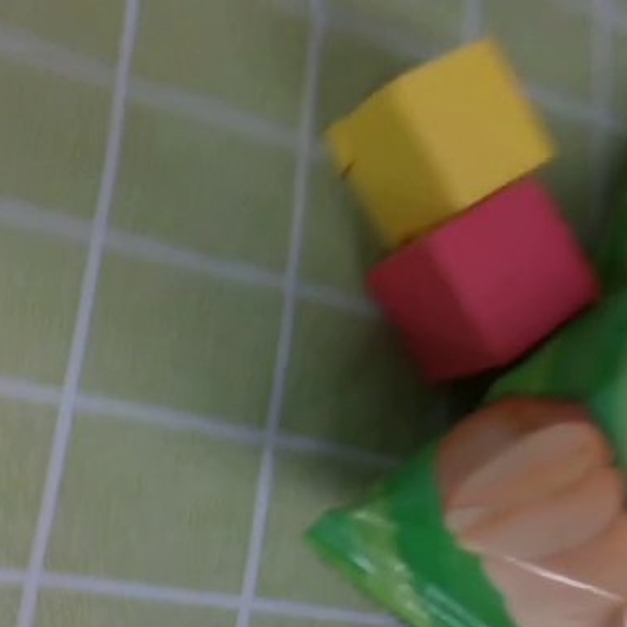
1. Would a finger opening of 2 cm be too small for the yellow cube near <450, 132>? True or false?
true
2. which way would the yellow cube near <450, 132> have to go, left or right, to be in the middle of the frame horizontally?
left
